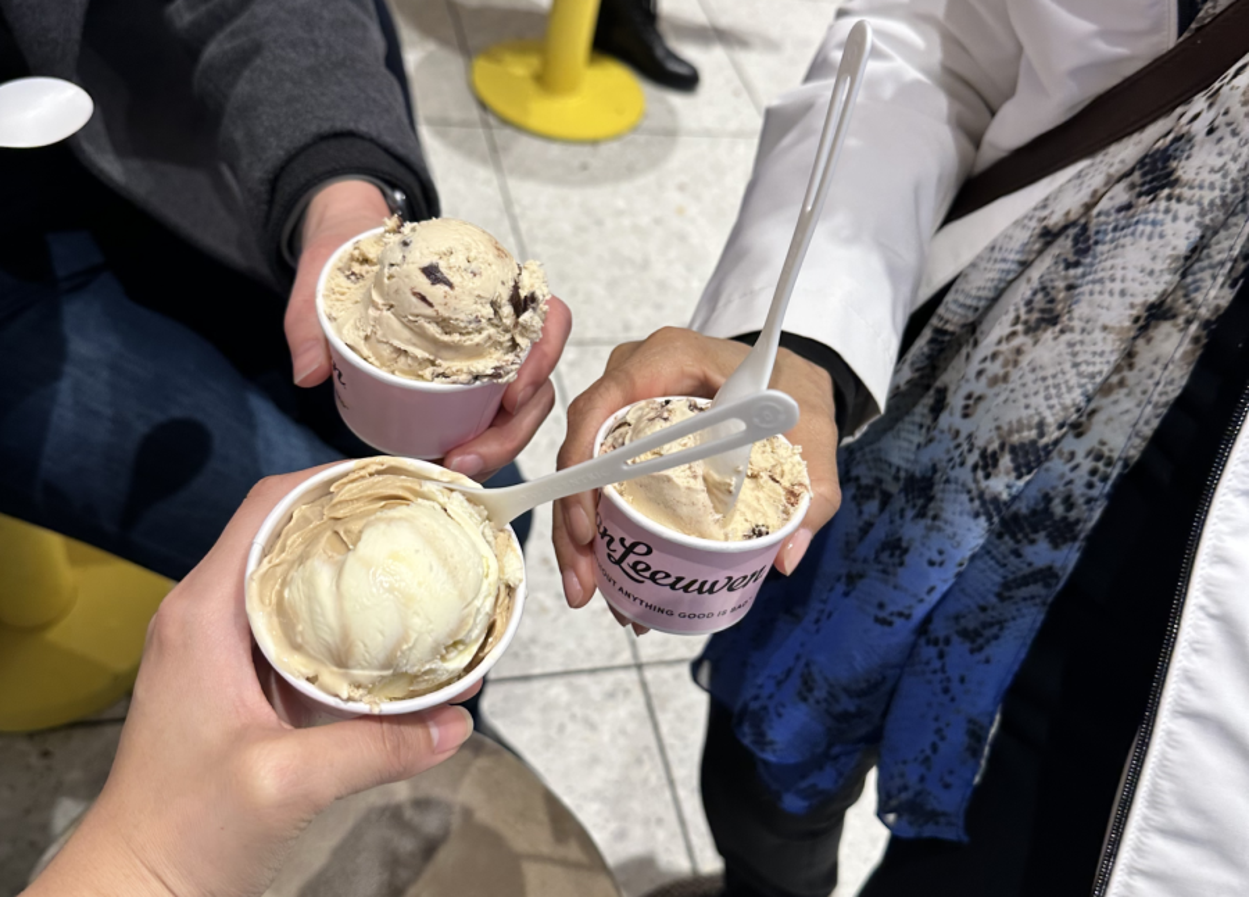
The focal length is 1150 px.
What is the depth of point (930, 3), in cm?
46.6
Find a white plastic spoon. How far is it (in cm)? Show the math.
Pixel: (795, 256)
Endpoints: (716, 510), (866, 22)
Span in the image = √((866 − 716)² + (510 − 22)²) = 511 px
Physical span ≈ 16.5 cm
Distance from the camera = focal length × physical span ÷ span in the image = 1150 × 16.5 ÷ 511 = 37.1 cm
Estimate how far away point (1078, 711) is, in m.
0.41
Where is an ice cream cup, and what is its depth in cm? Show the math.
Pixel: (307, 692)
Endpoints: (282, 500), (401, 711)
Span in the image = √((401 − 282)² + (711 − 500)²) = 242 px
Physical span ≈ 7.4 cm
Distance from the camera = focal length × physical span ÷ span in the image = 1150 × 7.4 ÷ 242 = 35.2 cm
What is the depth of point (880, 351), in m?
0.44
